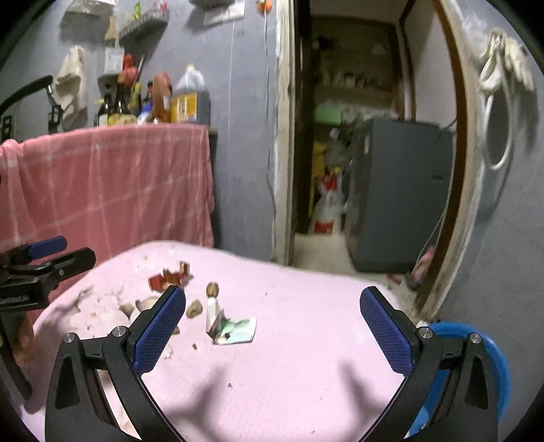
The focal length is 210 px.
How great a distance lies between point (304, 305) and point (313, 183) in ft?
4.628

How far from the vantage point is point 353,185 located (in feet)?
4.191

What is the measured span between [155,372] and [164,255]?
21.5cm

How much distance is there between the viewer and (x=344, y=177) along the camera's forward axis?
1.470 m

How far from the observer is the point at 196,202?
58.6cm

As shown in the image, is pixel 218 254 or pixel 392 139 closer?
pixel 218 254

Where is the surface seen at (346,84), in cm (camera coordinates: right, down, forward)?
(68.8, -127.5, 146.5)

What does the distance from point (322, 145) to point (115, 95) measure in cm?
140.5

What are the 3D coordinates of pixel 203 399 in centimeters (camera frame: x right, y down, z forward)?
(-5.2, 13.5, 11.6)

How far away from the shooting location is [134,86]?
601 millimetres

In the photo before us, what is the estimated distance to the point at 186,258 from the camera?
0.320 m

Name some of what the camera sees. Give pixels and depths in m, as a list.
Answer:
- torn wrapper (234, 328): 0.199 m
- pink tabletop (305, 339): 0.183 m

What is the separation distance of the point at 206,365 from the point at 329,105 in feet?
6.418

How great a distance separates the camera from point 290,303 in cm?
23.7

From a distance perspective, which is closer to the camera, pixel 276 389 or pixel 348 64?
pixel 276 389

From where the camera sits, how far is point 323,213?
155.9 cm

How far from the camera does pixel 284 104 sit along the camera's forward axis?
1.907 feet

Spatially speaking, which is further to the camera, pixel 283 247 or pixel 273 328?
pixel 283 247
